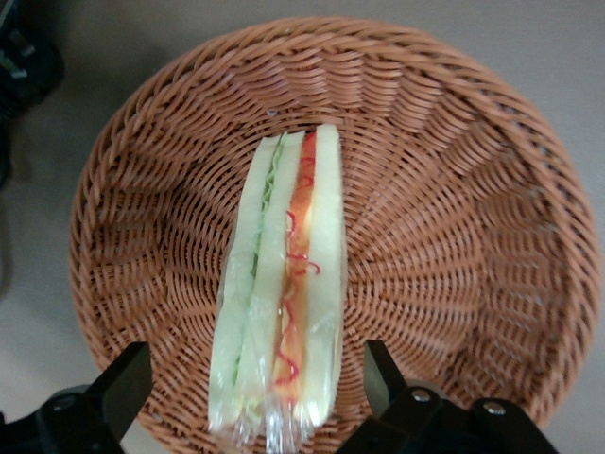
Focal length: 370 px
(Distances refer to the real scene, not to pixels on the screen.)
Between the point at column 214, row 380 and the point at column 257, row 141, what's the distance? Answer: 14.1 centimetres
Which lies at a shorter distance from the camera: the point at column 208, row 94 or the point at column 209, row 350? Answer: the point at column 208, row 94
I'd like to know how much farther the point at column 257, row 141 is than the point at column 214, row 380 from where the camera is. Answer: 8.3 centimetres
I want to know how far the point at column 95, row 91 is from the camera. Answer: 24.7 centimetres
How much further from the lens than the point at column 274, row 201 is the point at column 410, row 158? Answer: 3.6 centimetres
